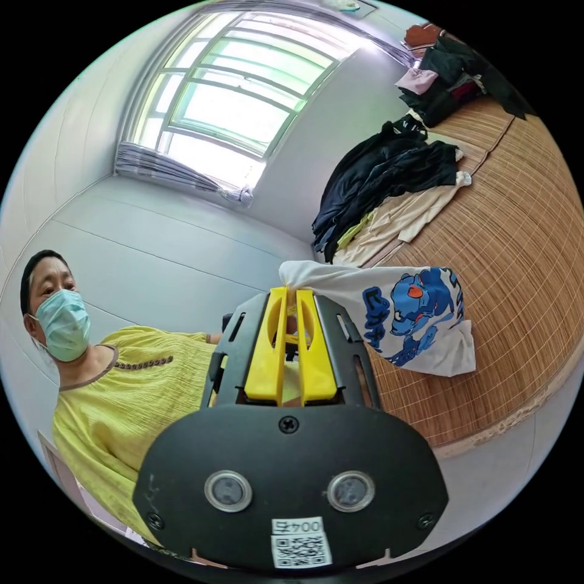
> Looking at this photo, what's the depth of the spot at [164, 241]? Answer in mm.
It's about 1056 mm away.
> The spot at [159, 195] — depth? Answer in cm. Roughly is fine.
127 cm from the camera.
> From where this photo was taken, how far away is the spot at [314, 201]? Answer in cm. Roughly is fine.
181 cm.
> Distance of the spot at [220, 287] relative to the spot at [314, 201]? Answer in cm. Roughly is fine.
I'd say 147 cm.
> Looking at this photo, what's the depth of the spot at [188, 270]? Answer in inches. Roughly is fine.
It's 42 in away.
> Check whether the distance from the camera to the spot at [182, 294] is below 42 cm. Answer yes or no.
no
